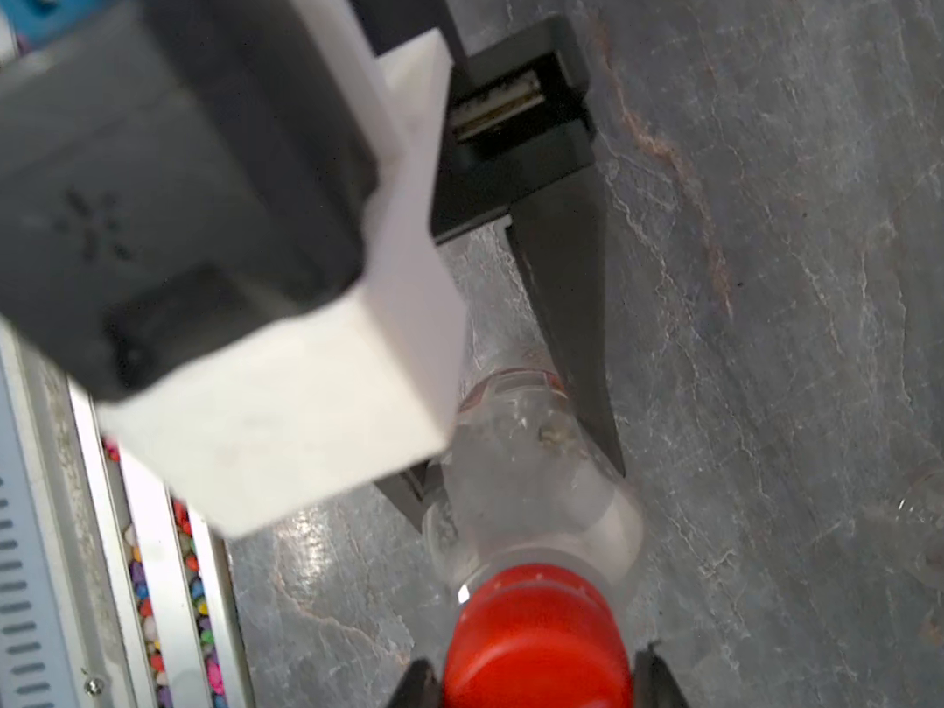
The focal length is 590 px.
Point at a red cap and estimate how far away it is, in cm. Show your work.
Position in the image: (536, 656)
Edges: (444, 694), (631, 694)
Size in pixels = 631 − 444 = 187 px
Actual size ≈ 2.7 cm
Distance from the camera = focal length × actual size ÷ size in pixels = 590 × 2.7 ÷ 187 = 8.5 cm
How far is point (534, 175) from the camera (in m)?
0.128
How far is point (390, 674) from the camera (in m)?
0.336
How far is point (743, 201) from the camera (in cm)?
32.8
